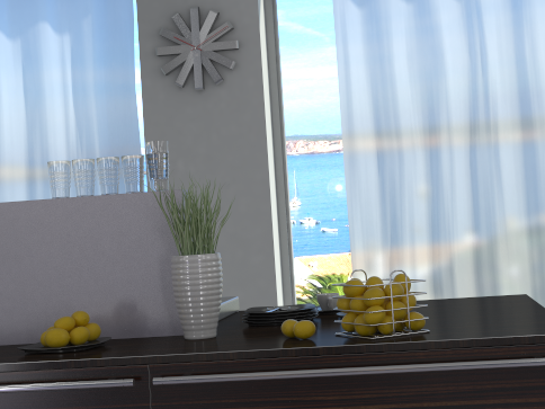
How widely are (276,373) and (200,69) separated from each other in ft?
12.1

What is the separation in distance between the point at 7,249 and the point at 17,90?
328 cm

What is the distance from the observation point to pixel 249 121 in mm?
5982

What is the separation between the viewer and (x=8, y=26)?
626 centimetres

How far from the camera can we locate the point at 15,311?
3165 mm

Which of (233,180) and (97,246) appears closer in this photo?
(97,246)

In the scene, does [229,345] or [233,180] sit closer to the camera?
[229,345]

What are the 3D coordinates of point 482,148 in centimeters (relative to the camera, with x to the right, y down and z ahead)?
(124, -33, 584)

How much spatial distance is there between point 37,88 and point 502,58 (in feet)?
9.40

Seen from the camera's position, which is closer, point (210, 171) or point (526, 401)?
point (526, 401)

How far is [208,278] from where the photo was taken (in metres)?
2.91

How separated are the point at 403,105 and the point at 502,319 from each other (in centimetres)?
319

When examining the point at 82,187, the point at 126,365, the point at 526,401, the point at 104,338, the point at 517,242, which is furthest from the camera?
the point at 517,242

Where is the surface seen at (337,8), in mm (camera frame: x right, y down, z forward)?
(393, -1189, 6016)

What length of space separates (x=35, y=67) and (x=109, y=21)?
0.56m

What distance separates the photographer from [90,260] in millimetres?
3131

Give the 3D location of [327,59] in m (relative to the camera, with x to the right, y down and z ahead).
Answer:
(0.34, -0.91, 6.19)

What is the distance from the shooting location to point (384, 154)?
5932 millimetres

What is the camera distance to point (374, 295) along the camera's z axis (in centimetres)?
265

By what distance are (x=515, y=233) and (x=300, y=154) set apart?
1.40 meters

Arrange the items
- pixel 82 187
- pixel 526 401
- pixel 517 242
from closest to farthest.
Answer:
pixel 526 401, pixel 82 187, pixel 517 242

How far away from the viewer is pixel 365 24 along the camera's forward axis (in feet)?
19.4

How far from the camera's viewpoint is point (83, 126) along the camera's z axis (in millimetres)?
6217
